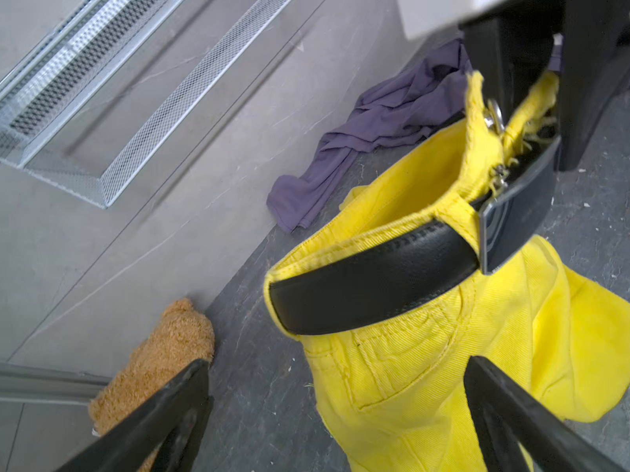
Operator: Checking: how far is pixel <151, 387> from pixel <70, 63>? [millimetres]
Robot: around 451 millimetres
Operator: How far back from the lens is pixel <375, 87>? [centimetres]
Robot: around 60.5 centimetres
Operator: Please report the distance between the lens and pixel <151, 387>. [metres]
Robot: around 0.471 metres
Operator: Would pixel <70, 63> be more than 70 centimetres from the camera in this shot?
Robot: nope
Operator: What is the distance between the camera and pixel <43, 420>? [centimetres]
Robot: around 50.4 centimetres
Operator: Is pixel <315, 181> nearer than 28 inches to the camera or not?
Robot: yep
